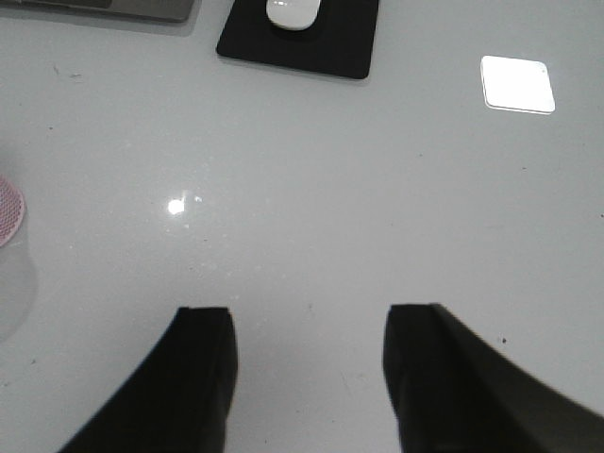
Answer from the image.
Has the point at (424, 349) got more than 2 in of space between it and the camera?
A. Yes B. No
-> A. Yes
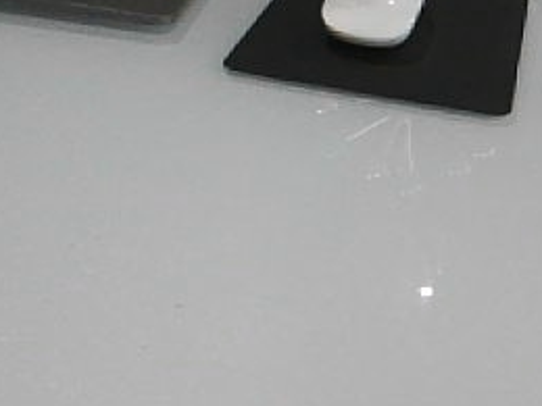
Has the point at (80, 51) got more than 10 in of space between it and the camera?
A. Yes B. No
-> A. Yes
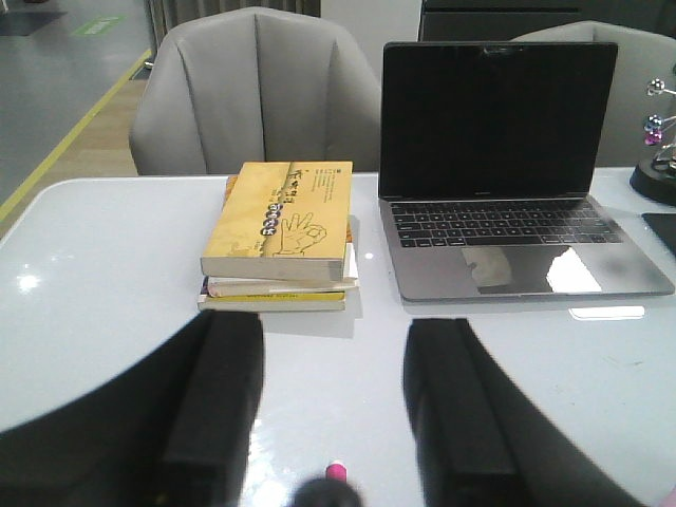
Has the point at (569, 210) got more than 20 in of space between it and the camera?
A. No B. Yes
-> B. Yes
